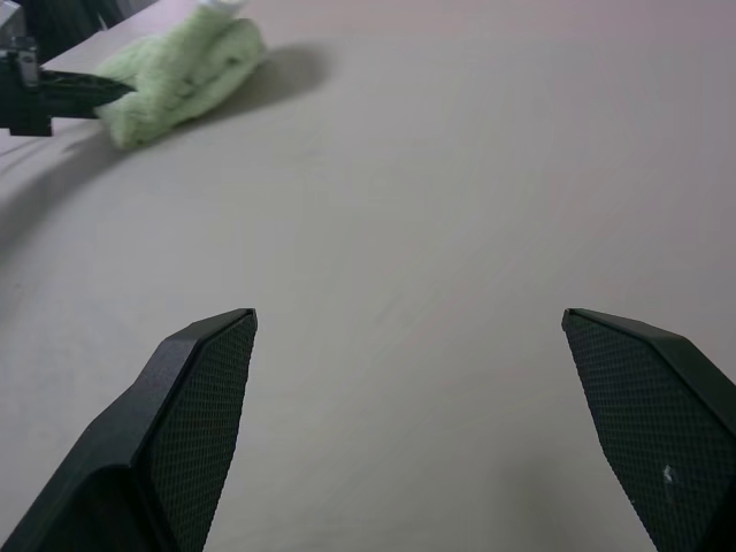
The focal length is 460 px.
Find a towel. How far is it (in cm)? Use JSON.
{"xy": [183, 71], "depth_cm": 33.3}
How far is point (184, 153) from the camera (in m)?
0.33
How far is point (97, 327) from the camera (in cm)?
22.7
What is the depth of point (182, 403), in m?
0.07
